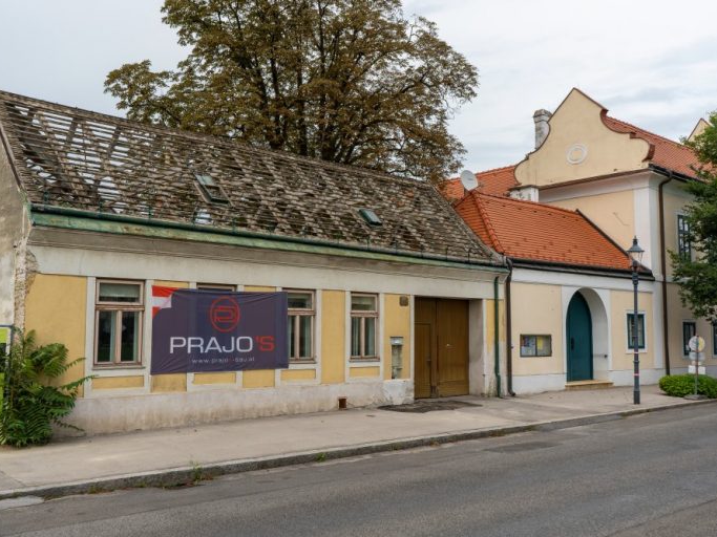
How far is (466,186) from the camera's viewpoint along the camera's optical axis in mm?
24266

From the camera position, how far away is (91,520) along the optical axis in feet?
24.9

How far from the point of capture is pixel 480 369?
2009cm

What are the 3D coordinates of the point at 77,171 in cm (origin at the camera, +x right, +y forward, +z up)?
(-542, 1394, 187)

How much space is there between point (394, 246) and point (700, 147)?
46.3ft

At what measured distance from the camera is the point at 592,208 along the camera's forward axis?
28.1 meters

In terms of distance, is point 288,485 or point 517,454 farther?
point 517,454

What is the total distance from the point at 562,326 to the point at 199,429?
12.9 meters

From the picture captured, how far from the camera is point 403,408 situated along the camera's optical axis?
17.1 meters

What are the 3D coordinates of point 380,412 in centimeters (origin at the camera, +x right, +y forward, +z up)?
(49, 1626, -322)

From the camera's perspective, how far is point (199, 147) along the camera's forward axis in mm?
17517

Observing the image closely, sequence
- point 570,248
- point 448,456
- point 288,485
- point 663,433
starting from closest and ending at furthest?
point 288,485 < point 448,456 < point 663,433 < point 570,248

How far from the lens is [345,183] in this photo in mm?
20075

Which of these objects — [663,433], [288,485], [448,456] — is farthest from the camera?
[663,433]

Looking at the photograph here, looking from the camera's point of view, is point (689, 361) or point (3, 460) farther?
point (689, 361)

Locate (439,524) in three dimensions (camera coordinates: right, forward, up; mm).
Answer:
(799, 7221, -2537)

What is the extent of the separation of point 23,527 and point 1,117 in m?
9.43

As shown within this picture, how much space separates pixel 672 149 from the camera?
1205 inches

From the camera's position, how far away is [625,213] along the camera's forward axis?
2699 centimetres

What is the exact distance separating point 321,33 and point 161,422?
55.2 feet

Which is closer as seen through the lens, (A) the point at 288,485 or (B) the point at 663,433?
(A) the point at 288,485

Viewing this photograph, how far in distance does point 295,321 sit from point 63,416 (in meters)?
5.48

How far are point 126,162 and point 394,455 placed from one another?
27.3 ft
